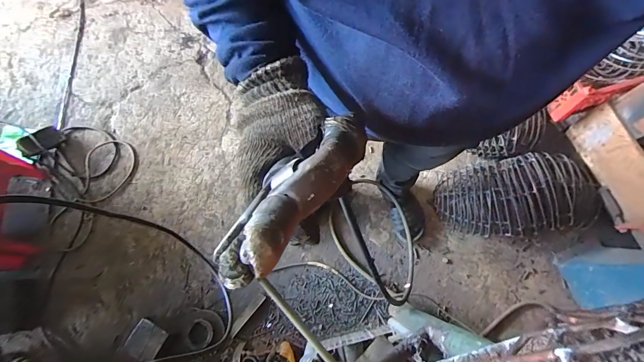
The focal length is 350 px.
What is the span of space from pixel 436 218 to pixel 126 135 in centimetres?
115.6

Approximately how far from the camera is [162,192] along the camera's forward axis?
3.990ft

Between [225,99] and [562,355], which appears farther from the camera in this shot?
[225,99]

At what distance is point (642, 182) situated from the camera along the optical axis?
98.6cm

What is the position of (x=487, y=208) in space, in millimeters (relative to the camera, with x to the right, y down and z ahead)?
(495, 81, 1043)

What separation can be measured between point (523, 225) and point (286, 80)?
3.264ft

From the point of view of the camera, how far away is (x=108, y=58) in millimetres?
1377

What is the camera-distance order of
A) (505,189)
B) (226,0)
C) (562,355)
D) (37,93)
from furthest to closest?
1. (37,93)
2. (505,189)
3. (226,0)
4. (562,355)

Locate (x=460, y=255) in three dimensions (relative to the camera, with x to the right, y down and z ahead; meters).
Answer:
(0.461, 0.247, 1.159)

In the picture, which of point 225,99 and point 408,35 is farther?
point 225,99

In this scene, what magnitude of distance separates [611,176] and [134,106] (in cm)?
165.4

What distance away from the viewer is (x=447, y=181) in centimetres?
115.9

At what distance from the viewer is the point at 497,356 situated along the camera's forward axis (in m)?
0.257

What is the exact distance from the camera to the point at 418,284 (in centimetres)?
112.8

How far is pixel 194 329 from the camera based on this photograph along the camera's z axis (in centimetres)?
104.4

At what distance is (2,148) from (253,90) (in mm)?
1333

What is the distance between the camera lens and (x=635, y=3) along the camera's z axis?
0.657 ft

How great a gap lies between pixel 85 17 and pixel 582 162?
197.8cm

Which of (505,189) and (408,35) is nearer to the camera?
(408,35)

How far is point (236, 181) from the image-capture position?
124.8cm

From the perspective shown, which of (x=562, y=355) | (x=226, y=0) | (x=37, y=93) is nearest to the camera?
(x=562, y=355)

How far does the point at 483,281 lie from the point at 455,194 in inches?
11.81

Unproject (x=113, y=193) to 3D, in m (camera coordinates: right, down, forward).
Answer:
(-0.724, 0.042, 1.208)
